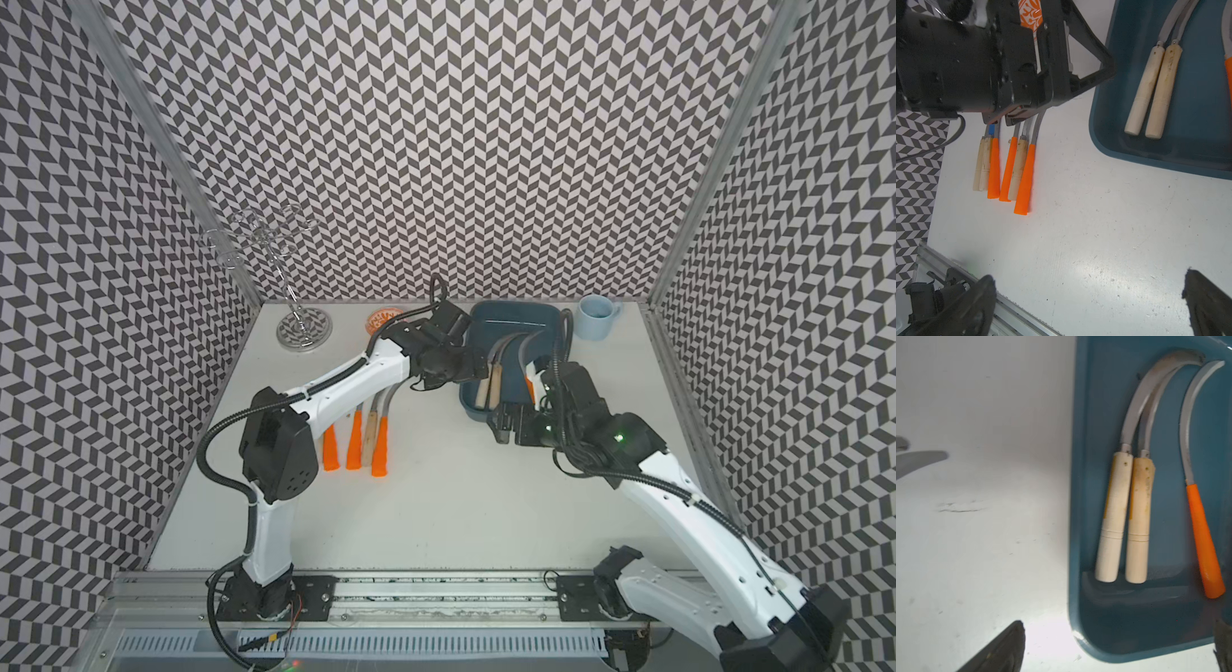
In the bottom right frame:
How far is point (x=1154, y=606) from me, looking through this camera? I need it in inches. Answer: 8.0
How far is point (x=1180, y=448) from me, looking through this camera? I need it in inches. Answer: 8.9
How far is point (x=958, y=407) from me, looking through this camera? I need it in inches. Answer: 7.5
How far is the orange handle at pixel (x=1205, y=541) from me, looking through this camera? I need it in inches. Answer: 8.4
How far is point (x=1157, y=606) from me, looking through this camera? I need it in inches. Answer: 8.0
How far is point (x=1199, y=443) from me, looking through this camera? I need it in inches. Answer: 9.1
